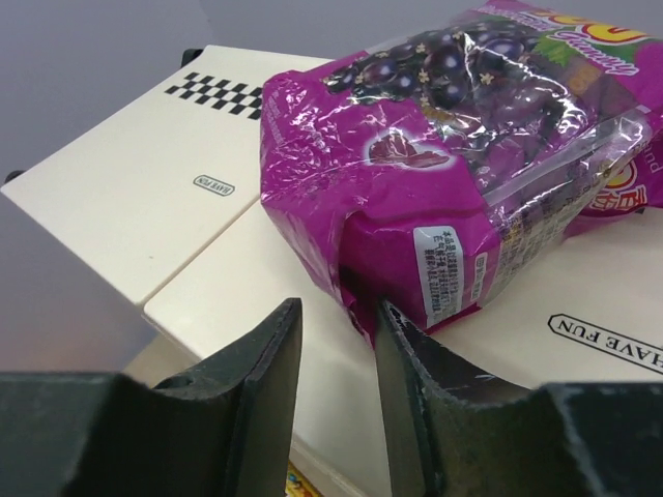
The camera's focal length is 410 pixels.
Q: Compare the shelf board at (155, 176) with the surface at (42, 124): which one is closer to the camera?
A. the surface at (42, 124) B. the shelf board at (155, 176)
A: B
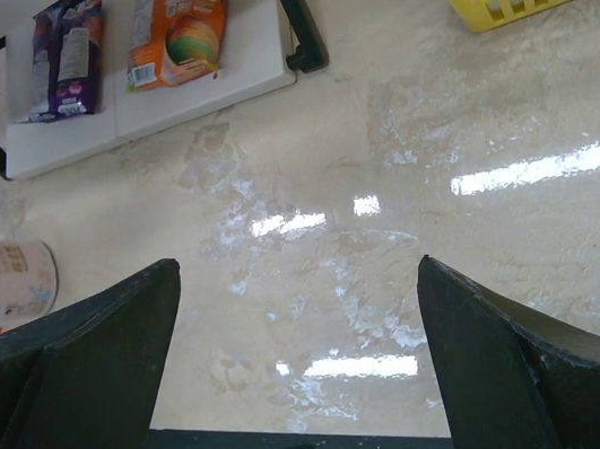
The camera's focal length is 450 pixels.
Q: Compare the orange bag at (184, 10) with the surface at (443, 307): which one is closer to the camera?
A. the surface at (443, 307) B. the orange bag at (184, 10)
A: A
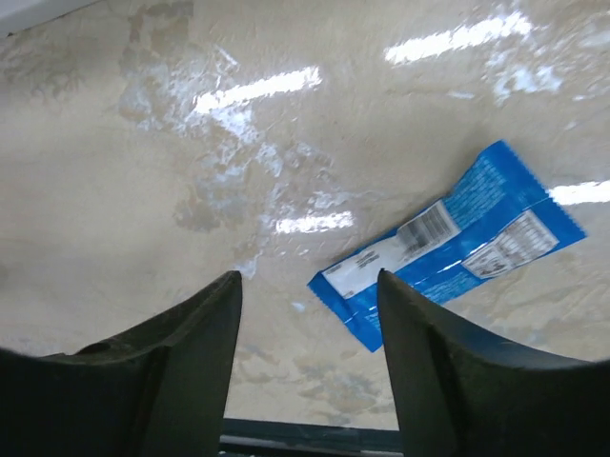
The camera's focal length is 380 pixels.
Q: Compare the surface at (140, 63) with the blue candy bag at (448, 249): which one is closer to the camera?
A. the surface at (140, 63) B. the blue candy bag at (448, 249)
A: B
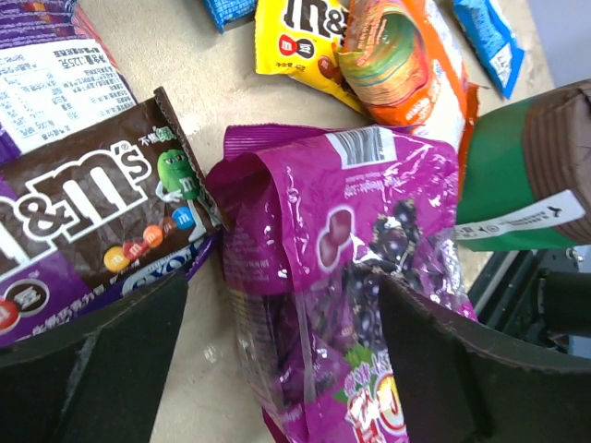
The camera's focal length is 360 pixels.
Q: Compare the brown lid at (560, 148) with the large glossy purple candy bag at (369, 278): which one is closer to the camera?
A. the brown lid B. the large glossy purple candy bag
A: B
